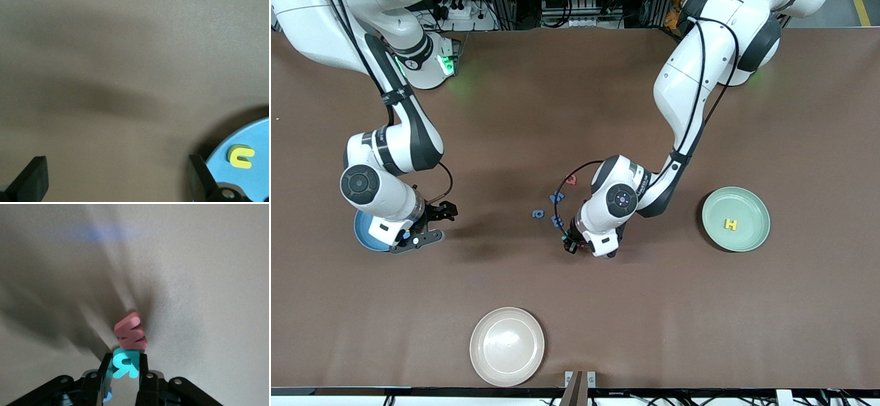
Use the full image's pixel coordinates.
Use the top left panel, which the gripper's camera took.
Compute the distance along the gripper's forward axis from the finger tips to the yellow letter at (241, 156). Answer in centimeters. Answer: 8.8
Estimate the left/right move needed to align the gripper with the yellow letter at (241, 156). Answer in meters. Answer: right by 0.127
